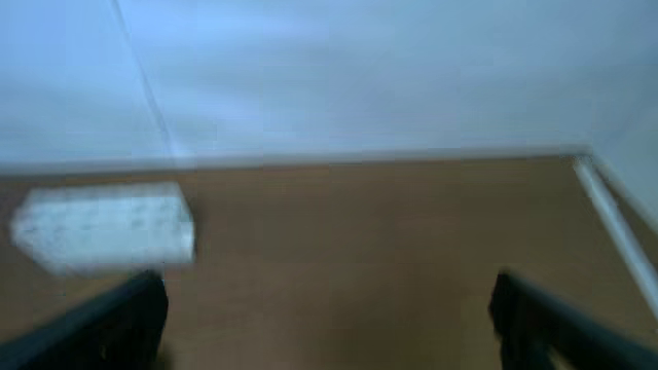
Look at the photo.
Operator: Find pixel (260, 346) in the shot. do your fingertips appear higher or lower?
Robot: higher
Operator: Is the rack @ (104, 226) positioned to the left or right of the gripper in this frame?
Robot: left
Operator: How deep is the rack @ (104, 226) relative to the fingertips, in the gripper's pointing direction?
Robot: around 0.22 m
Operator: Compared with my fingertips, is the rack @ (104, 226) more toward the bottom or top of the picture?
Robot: top
